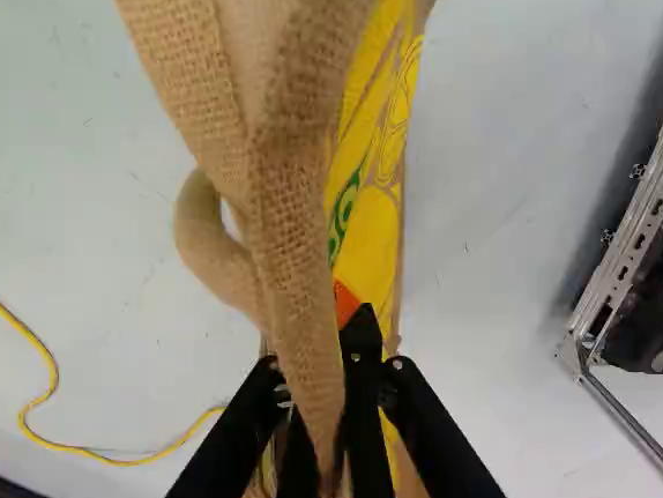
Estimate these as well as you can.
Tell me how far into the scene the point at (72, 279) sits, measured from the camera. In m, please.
About 0.459 meters.

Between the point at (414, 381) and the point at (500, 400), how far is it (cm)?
About 65.7 centimeters.

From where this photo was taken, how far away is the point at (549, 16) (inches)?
About 12.7 inches.

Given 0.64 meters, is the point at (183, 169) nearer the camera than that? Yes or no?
Yes.

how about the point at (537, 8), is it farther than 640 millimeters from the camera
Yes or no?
No.

